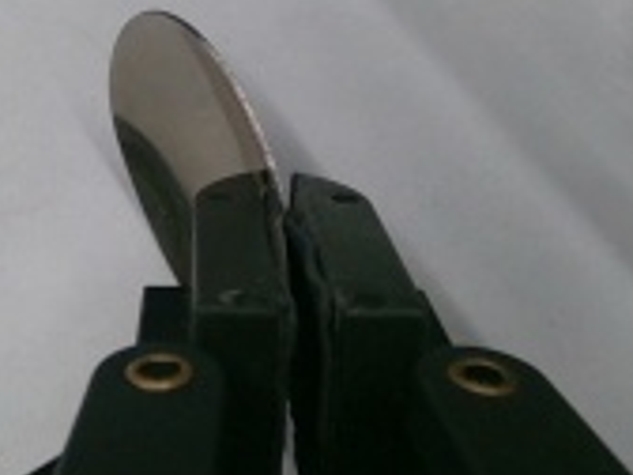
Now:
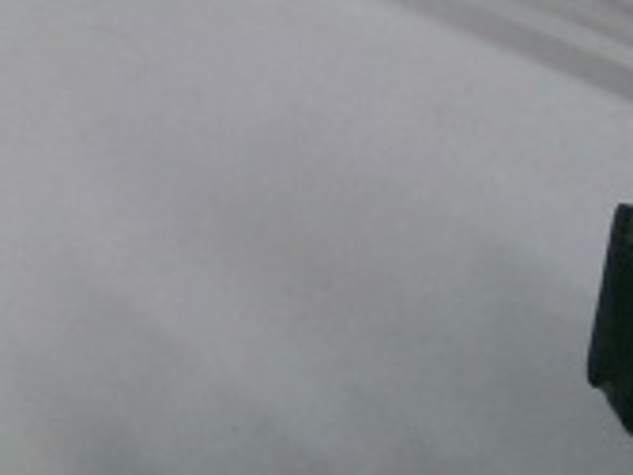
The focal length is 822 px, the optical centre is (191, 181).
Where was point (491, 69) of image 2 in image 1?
[598, 302]
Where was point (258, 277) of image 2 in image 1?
out of view
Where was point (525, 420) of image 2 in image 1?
out of view
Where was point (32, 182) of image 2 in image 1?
out of view
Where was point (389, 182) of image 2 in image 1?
hidden
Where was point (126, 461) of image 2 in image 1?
out of view
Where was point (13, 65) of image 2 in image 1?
out of view
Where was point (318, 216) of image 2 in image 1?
out of view
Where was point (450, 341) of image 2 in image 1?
out of view
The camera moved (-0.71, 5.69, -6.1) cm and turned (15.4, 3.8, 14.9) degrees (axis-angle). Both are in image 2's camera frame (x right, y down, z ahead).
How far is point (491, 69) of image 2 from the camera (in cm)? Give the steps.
Match in image 1: (598, 302)
Lens distortion: small
Corrected for the turn = (598, 302) rotated by (-15.4, -3.8, -14.9) degrees = (601, 423)
Shift in y = 423 - 69 = 354 px
Pixels from centre = 423 - 181 = 242 px
Depth = (focal length * move down - pixels from centre * move ahead) / shift = (822 * 5.69 - 242 * (-6.1)) / 354 = (4677.18 - (-1476.2)) / 354 = 6153.38 / 354 = 17.4 cm
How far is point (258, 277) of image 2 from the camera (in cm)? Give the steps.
Match in image 1: out of view, so can't triangulate
Estimated depth: about 14.9 cm
